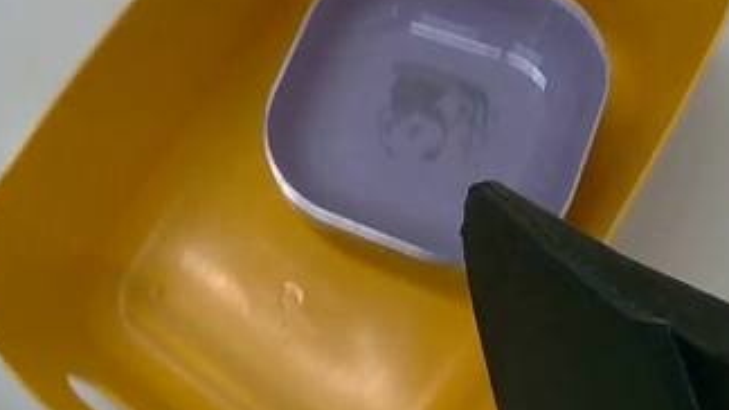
**Question:** Estimate how far from the lens the deep orange-yellow rectangular plastic bin at (244, 318) is. In millimetres, please. Roughly is fine. Return JSON.
**Answer:** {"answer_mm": 430}

**Question:** What's the sideways correction so the jaws line up with the deep orange-yellow rectangular plastic bin at (244, 318)? In millimetres, please. Roughly is fine. Return JSON. Use signs: + is right.
**Answer:** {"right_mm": 7}

